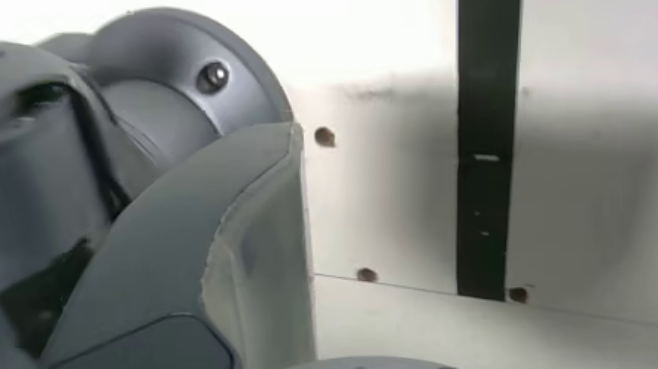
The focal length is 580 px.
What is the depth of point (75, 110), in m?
0.157
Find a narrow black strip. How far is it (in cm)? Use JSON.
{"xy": [490, 106], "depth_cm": 20.4}
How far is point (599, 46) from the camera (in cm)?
18.2
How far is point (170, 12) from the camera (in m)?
0.224
